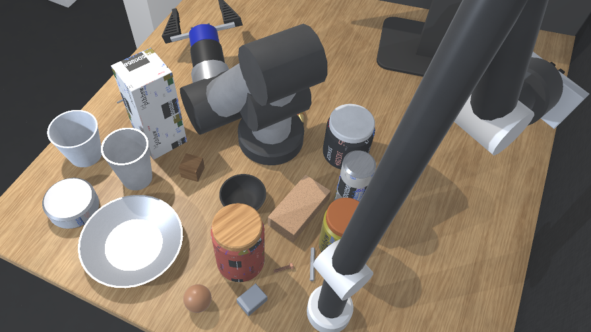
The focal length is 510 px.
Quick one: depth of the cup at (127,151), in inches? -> 35.3
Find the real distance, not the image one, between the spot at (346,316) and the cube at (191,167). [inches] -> 14.6
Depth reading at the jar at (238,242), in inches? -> 28.2
